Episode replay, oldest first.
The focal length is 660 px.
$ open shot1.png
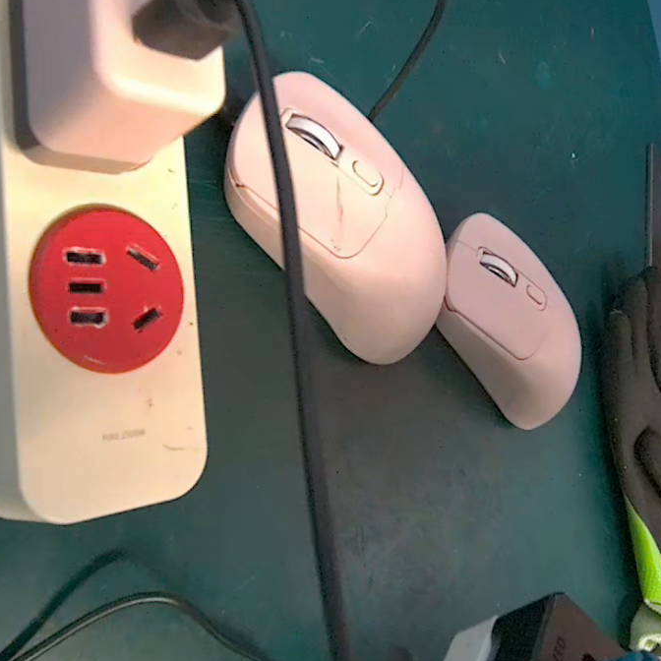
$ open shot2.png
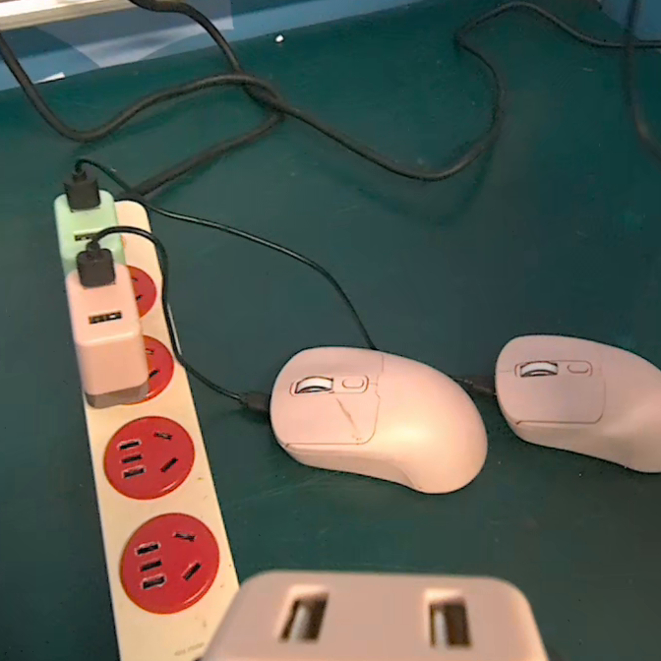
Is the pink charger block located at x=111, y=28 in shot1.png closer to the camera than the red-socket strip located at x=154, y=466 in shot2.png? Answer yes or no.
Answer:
Yes.
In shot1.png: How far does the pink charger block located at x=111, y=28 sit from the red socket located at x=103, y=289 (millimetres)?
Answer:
57 mm.
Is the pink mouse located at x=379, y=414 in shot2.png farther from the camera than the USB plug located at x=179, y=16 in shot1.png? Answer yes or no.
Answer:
Yes.
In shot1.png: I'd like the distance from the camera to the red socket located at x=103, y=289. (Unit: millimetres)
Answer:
148 mm.
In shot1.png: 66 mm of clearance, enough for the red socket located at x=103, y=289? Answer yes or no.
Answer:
Yes.
